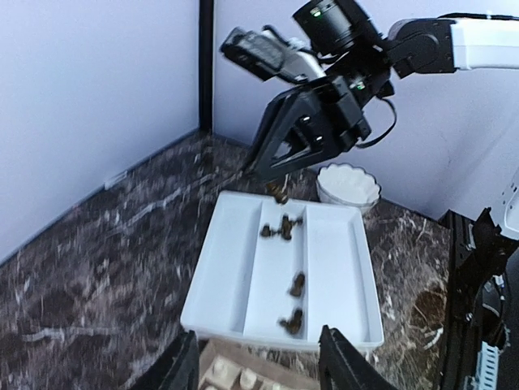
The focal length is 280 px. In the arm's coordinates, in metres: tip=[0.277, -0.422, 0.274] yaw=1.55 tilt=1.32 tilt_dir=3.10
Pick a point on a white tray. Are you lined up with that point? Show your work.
White tray: at (238, 298)
Spot straight below the gripper: below the picture
Gap right in the picture ≈ -0.008 m
Gap up in the picture ≈ 0.170 m
Picture right, in the arm's axes = (cos(yaw), sin(yaw)) = (cos(1.55), sin(1.55)) = (0.021, 1.000)
Picture up, in the arm's axes = (-sin(yaw), cos(yaw)) = (-1.000, 0.021)
Move = gap right * picture right + gap up * picture up = -0.008 * (0.021, 1.000) + 0.170 * (-1.000, 0.021) = (-0.170, -0.004) m
Goal = tip + move = (0.277, -0.422) + (-0.170, -0.004) = (0.107, -0.426) m
Distance to move = sqrt((-0.170)^2 + (-0.004)^2) = 0.170 m
Lined up (within 0.02 m)? 0.170 >= 0.02, so no
